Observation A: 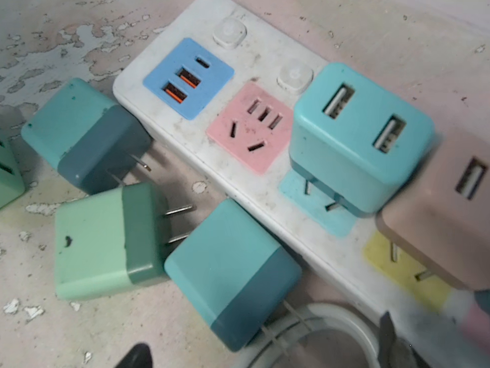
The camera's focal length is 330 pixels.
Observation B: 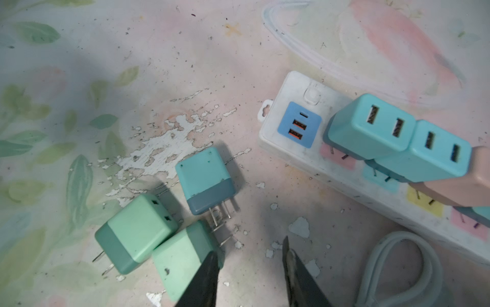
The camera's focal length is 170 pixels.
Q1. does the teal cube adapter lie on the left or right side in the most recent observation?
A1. right

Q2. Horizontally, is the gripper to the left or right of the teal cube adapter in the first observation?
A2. left

